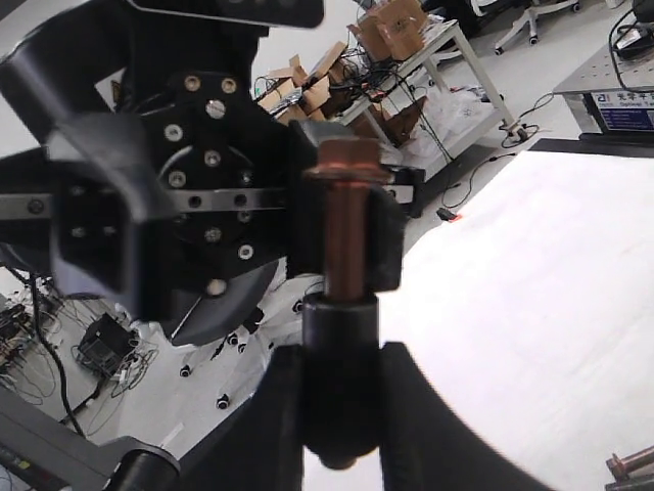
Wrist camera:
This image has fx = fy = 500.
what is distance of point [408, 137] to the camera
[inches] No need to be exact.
About 110 in
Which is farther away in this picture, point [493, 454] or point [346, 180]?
Point [346, 180]
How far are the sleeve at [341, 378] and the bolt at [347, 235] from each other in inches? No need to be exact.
About 1 in
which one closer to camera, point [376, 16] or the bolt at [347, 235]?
The bolt at [347, 235]
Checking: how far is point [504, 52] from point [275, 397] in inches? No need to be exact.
About 157 in
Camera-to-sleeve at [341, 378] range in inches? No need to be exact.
About 4 in
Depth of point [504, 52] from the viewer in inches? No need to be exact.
About 144 in
